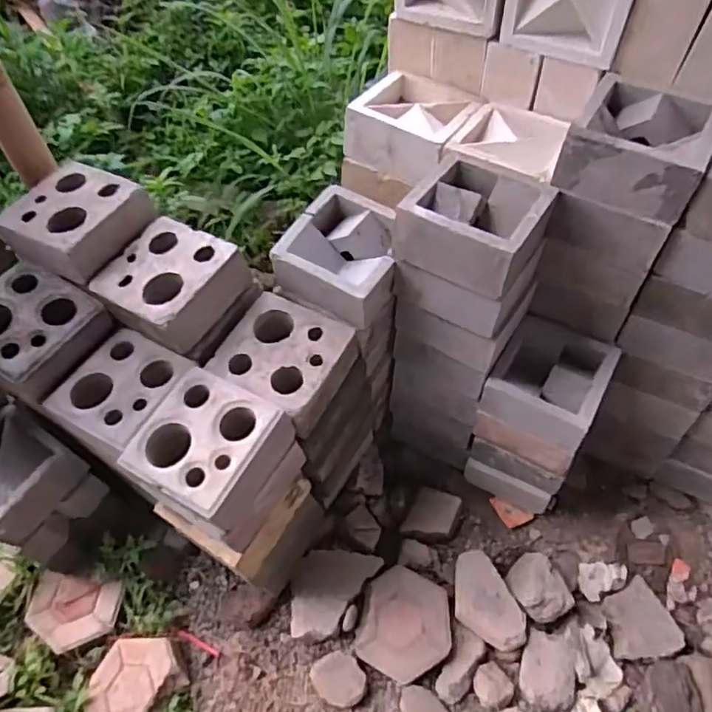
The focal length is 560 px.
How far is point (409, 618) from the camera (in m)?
1.151
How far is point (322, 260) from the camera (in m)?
0.987
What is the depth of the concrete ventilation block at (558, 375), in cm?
111.1
